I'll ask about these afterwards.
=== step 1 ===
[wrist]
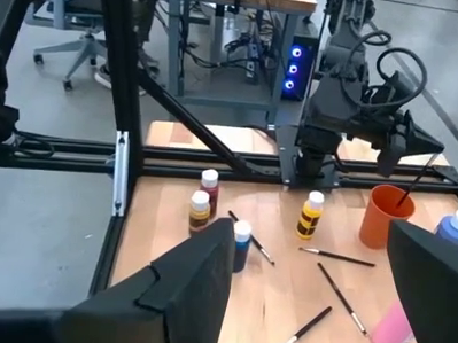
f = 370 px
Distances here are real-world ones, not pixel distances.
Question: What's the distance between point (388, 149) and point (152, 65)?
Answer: 2412 millimetres.

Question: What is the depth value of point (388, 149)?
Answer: 479 millimetres.

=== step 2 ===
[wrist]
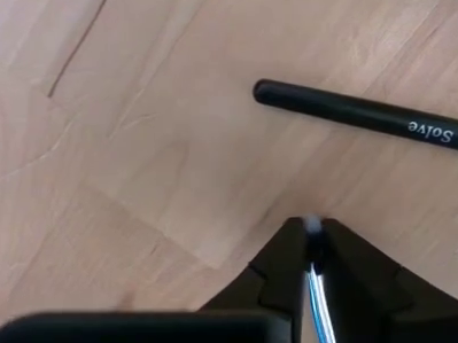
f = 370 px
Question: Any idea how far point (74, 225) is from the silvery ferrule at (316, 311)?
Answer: 75 millimetres.

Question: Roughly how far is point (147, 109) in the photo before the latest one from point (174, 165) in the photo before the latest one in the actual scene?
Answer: 1700 millimetres.

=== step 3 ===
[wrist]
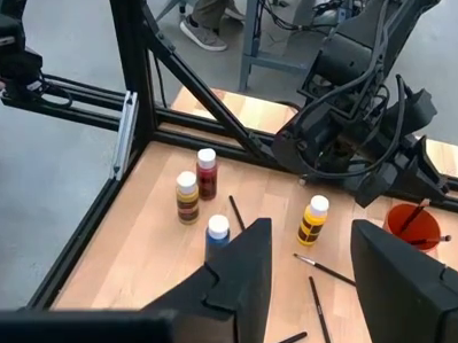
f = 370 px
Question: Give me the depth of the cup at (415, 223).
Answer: 534 millimetres.

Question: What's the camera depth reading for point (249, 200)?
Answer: 654 millimetres.

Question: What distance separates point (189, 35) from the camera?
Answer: 2471 millimetres.

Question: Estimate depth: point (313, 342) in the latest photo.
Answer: 502 millimetres.

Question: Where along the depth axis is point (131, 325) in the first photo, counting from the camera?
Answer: 53 millimetres.

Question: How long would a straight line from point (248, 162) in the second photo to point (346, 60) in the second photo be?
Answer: 36 millimetres.

